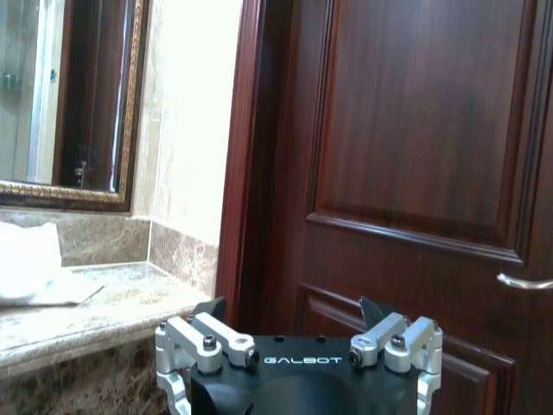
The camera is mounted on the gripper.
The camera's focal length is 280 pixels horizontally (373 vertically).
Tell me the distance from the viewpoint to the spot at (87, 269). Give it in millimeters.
Approximately 808 millimeters.

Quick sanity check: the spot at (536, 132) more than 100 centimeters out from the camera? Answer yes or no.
No.

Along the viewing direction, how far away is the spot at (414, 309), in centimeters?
Approximately 57.2 centimeters.

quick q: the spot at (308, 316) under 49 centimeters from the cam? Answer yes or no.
No.

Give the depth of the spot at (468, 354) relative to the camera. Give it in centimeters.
Approximately 51.4 centimeters.

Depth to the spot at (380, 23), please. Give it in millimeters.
Approximately 644 millimeters.

